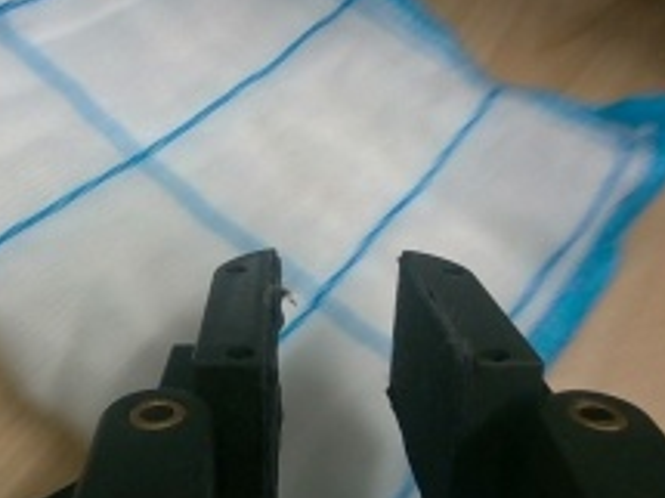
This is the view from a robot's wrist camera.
Operator: What's the range from the camera to the point at x=221, y=474? Write numbers in words.
Robot: seven centimetres
Operator: Please tell me the depth of the point at x=354, y=434 as seen from the camera. Write numbers in words.
Robot: thirteen centimetres
Operator: farther from camera: the point at x=286, y=103 than the point at x=434, y=363? Reply YES or NO.
Robot: YES
Operator: As seen in the photo, which lies farther from the camera: the point at x=227, y=44 or the point at x=607, y=388?
Robot: the point at x=227, y=44
